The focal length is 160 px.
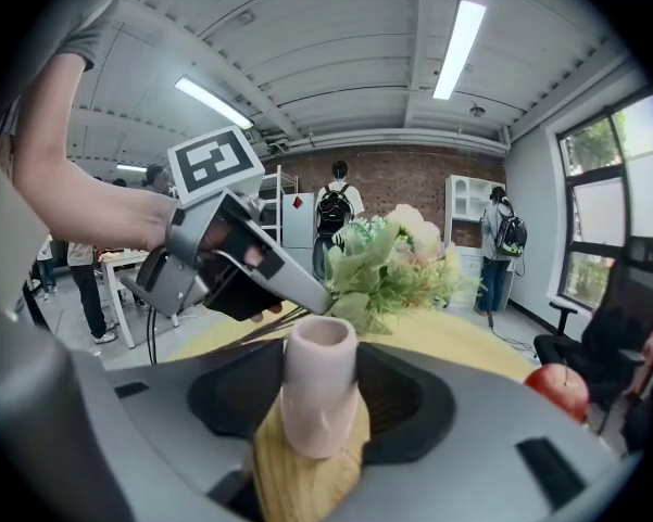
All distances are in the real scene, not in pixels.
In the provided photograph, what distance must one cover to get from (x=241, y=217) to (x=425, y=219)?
2846 millimetres

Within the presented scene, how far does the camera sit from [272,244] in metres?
0.122

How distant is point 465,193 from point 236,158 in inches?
114.84

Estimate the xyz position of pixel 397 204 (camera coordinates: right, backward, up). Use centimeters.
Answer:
(113.4, -245.9, 91.1)

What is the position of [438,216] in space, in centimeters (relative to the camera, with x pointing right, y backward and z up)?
(177.2, -228.0, 71.1)

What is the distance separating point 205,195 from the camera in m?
0.095

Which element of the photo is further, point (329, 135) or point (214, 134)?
point (329, 135)

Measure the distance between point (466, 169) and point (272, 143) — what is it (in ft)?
10.892

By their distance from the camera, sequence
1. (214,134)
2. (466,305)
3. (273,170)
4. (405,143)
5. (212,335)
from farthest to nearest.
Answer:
(273,170) > (405,143) > (466,305) > (212,335) > (214,134)

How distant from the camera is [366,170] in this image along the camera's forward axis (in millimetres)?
2517

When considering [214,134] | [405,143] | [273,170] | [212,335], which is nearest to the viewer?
[214,134]

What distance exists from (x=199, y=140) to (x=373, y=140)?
9.403ft

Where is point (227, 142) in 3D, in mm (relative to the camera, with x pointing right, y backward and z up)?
(-81, -106, 98)

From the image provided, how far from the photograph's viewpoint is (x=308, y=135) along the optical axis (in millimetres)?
2673

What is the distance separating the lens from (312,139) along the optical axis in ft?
7.486

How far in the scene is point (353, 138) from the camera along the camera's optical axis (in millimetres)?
2189

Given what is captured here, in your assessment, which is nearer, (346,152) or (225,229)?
(225,229)

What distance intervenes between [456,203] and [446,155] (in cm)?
88.9

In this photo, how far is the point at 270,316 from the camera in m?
0.364

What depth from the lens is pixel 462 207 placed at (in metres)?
1.973

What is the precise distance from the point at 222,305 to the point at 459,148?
349.9 cm

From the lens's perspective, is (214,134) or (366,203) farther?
(366,203)

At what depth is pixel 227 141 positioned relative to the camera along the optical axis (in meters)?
0.106
